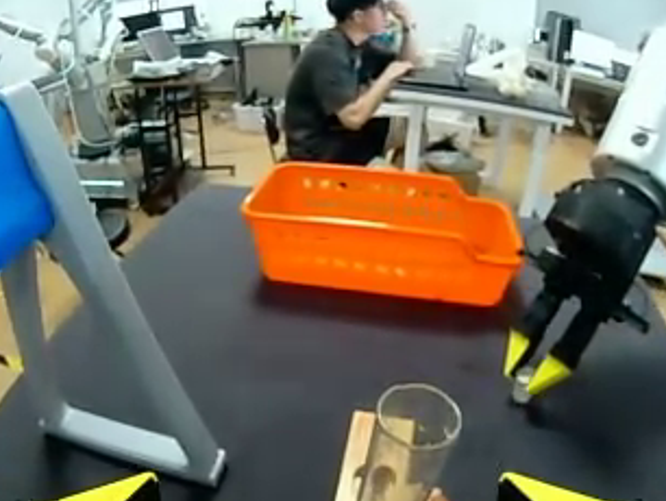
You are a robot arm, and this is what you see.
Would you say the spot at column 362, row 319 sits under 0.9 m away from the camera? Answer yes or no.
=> yes
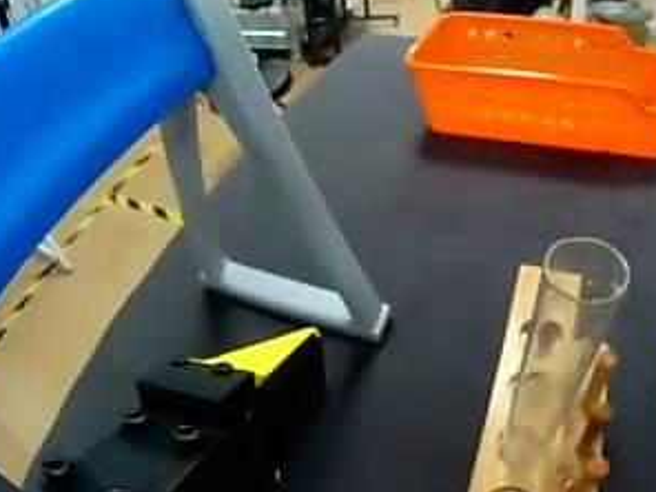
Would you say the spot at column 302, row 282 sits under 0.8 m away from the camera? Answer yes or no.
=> yes
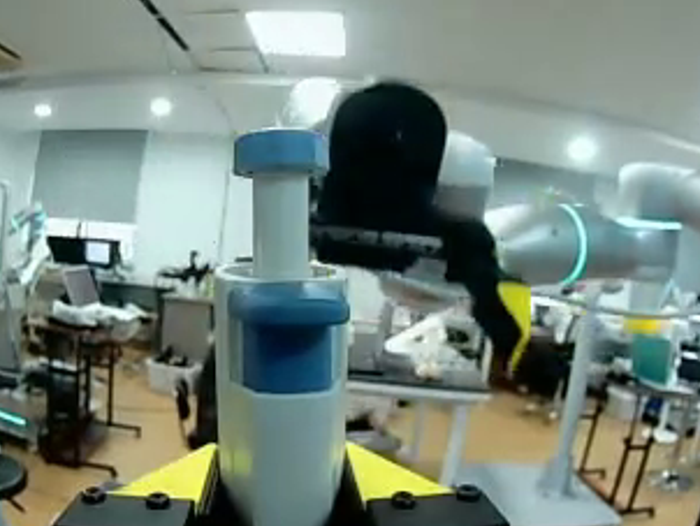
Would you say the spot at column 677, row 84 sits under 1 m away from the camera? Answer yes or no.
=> no
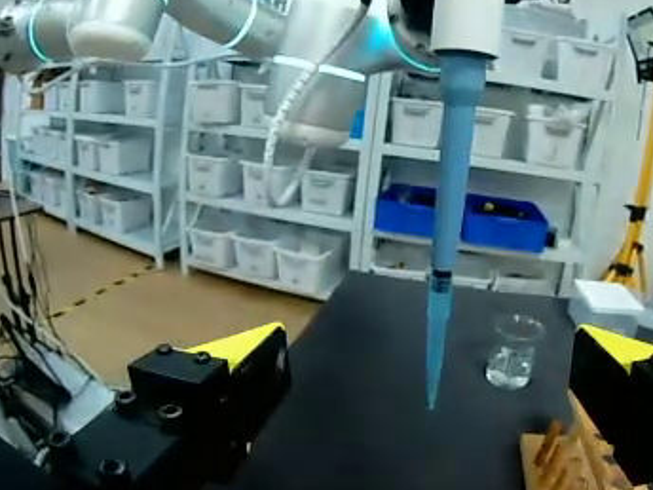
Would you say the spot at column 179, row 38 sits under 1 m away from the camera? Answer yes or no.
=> no
